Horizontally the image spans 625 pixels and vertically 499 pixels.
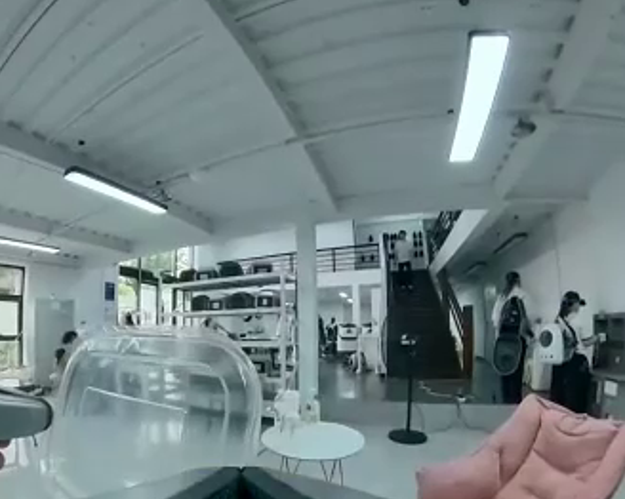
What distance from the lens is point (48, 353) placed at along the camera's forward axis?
3724mm

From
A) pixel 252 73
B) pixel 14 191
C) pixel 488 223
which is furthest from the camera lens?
pixel 488 223

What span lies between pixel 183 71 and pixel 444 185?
307.4 centimetres

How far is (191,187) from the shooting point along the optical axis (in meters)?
3.362

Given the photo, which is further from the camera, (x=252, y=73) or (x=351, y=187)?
(x=351, y=187)

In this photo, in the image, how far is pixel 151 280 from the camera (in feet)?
14.691

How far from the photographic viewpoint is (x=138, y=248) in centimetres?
442.3

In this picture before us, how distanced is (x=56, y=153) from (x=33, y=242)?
2.760 m

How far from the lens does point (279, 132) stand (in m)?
2.611

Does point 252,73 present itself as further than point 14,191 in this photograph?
No

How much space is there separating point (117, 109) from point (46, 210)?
255.9 cm

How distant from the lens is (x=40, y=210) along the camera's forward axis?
3074 mm

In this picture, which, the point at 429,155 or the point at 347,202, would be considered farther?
the point at 347,202

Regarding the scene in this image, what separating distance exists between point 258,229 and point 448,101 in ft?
9.192

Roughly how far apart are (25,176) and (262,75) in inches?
110.73

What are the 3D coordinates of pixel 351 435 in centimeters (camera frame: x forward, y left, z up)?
(122.1, -22.9, -87.2)

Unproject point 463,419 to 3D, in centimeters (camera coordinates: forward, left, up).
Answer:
(290.2, -185.9, -182.5)

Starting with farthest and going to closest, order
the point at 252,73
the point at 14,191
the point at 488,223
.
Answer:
the point at 488,223
the point at 14,191
the point at 252,73

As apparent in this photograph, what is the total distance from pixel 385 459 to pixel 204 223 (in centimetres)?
383.8

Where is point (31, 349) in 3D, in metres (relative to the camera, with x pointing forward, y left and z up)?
(3.645, 5.360, -1.641)

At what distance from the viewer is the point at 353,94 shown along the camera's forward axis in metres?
2.222

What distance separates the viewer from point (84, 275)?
14.967 ft

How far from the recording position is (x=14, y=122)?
1.612 metres
